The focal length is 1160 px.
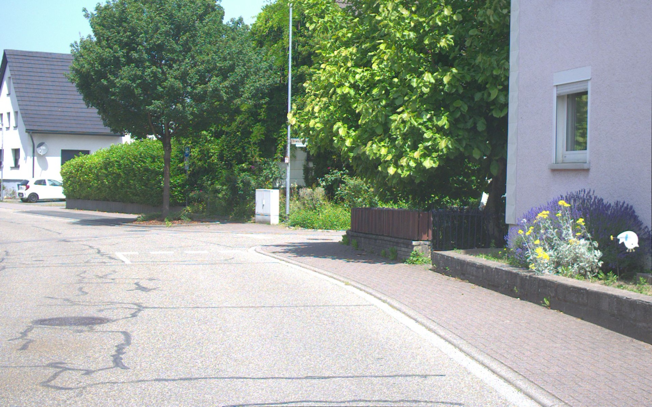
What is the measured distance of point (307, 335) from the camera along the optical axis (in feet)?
38.9

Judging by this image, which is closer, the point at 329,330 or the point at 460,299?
the point at 329,330

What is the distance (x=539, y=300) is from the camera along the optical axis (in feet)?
45.8

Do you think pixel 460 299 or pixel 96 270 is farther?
pixel 96 270

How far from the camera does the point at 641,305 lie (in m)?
11.0

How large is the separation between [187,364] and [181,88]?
26.6m

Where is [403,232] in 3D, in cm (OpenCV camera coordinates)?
(152, 62, 2217)

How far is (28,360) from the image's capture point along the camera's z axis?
1018cm

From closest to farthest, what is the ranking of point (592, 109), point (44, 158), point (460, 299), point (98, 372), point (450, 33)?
1. point (98, 372)
2. point (460, 299)
3. point (592, 109)
4. point (450, 33)
5. point (44, 158)

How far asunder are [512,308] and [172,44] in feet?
78.7

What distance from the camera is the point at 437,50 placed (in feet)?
65.7

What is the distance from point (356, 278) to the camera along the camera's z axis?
18.3 meters

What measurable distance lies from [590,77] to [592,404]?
9.20 m

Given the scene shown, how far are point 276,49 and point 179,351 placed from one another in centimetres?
3309

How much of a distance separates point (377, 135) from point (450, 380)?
12.4 m

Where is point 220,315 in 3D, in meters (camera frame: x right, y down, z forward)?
(-1.21, 1.35, 13.58)

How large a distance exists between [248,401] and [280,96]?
35.9 metres

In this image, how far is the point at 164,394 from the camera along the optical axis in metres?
8.58

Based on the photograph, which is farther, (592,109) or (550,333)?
(592,109)

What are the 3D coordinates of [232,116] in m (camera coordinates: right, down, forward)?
(-3.02, -2.73, 38.65)

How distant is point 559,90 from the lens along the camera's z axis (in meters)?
17.6

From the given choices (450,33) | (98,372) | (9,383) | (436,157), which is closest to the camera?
(9,383)

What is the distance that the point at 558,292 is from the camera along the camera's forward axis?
13294mm
